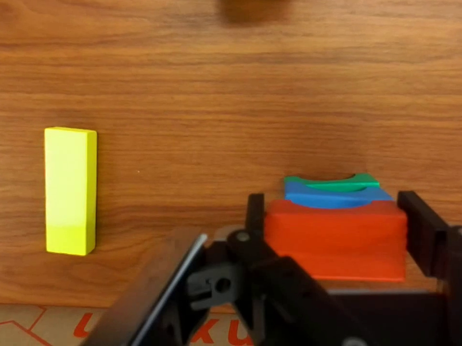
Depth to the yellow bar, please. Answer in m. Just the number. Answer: 0.241
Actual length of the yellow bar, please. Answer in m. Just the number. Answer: 0.092
